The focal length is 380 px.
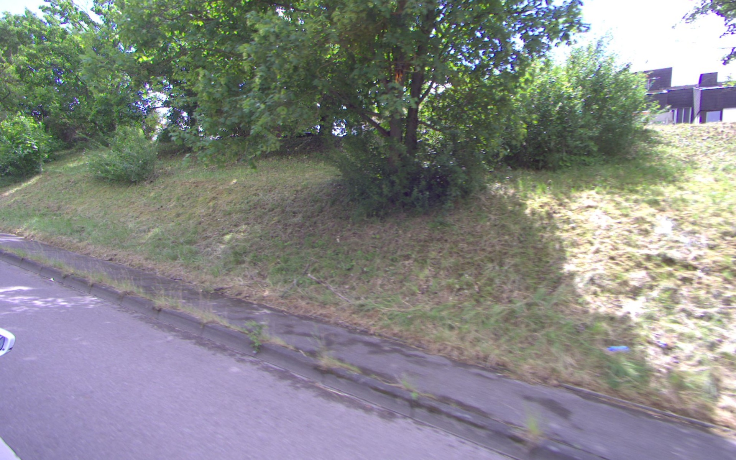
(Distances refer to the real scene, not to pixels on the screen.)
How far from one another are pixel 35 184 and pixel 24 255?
13.5m

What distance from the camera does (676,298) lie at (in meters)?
5.15

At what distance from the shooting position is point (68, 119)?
87.5ft

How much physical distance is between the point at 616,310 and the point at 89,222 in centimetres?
1381

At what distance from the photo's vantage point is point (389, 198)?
8.89m

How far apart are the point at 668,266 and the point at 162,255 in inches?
388

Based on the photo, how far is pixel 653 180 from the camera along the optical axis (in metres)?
8.67

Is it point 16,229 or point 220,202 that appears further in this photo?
point 16,229

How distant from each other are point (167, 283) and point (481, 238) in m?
6.12

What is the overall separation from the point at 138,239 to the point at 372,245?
6.59m

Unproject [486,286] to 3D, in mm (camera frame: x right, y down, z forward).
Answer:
(1905, 717, 6169)

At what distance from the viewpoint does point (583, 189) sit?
8400 mm

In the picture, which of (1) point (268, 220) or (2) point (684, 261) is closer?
(2) point (684, 261)

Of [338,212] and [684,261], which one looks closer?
[684,261]

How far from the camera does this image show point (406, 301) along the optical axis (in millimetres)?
6275

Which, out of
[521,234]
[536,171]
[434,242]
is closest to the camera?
[521,234]

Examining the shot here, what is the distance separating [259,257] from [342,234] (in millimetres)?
1897

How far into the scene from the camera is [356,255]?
769cm

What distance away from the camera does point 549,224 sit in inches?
280

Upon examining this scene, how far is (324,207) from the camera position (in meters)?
10.0

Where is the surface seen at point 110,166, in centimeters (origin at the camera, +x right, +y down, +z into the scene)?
(-1116, -304, 1632)

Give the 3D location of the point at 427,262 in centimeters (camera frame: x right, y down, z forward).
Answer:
(107, 39, 704)

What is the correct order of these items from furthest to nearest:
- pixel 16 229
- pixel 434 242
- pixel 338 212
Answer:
pixel 16 229, pixel 338 212, pixel 434 242
